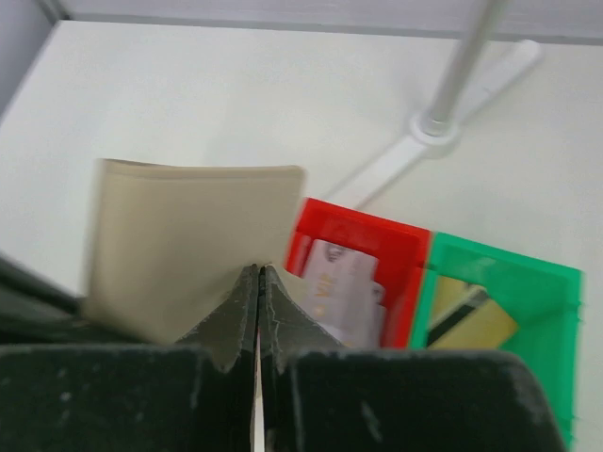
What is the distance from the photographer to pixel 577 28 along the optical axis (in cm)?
56.6

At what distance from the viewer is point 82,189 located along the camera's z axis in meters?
0.50

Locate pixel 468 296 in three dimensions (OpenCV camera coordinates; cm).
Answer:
(16.4, 6.9, 41.9)

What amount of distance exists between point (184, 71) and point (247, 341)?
1.916 feet

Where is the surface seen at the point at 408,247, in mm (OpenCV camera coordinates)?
(99, 20, 393)

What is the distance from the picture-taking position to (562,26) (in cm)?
56.7

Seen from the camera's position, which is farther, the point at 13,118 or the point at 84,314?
the point at 13,118

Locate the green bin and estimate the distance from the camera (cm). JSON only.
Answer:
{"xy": [515, 257], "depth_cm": 36.3}

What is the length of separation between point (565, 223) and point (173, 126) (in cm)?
48.0

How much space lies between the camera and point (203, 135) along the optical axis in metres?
0.53

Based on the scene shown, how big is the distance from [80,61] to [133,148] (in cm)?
20.7

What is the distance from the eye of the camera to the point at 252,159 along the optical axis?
1.680 feet

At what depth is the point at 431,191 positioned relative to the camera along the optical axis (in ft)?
1.58

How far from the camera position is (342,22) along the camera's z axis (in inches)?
24.12

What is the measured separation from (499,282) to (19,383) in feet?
1.39

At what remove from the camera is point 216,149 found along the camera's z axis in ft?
1.71

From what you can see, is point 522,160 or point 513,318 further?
point 522,160

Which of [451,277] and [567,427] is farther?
[451,277]
